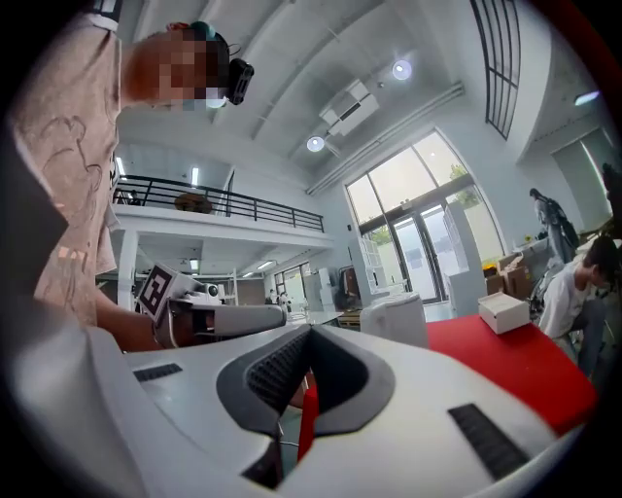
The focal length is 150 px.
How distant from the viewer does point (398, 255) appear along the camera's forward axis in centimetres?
319.2

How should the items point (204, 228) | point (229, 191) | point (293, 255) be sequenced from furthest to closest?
1. point (293, 255)
2. point (229, 191)
3. point (204, 228)

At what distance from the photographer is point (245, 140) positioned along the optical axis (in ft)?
11.001

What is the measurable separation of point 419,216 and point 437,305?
2009 mm

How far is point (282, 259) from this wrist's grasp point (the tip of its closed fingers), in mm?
4646

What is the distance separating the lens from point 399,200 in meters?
3.180

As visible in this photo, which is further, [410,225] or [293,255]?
[293,255]

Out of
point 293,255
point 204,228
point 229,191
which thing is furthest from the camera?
point 293,255

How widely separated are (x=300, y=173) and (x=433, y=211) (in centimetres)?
388.1

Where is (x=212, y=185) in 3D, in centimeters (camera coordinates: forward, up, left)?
(371.1, 186.8, 296.6)

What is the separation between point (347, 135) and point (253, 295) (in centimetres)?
614.0

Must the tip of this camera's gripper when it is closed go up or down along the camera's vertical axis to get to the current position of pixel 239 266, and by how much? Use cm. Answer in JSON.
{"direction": "down", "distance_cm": 57.9}

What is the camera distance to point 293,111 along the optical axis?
110.97 inches

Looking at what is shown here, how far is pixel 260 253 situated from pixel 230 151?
2825mm

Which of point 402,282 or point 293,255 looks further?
point 293,255

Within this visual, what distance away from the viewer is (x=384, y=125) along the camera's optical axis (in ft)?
9.347

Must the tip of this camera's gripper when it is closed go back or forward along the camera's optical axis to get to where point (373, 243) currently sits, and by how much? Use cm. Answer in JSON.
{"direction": "forward", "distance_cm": 276.7}

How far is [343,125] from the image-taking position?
2873 millimetres

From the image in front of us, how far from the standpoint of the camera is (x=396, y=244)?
3252 mm

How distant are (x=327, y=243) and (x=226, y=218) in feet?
8.590

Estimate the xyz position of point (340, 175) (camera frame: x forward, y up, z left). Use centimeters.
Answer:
(392.7, 207.5, -84.5)

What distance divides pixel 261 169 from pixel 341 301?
4055 mm

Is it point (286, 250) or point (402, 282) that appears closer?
point (402, 282)

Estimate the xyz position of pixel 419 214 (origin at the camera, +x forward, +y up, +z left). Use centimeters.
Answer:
(289.8, 76.6, -250.0)

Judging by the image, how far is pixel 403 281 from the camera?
9.349 feet

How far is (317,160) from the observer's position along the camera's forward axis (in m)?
4.286

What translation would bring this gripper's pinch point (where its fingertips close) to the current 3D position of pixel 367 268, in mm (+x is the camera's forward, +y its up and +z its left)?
(2295, -314, -976)
